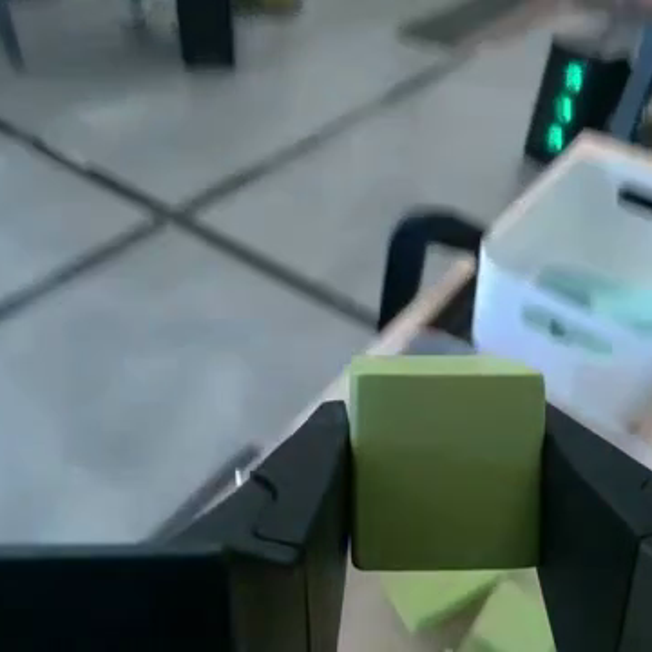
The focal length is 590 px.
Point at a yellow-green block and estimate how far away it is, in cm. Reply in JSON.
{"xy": [446, 408], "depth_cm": 8.6}
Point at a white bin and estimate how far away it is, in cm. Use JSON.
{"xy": [616, 218], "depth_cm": 47.0}
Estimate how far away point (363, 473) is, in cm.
8.6
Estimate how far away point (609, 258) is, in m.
0.478
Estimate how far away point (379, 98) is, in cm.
278.3
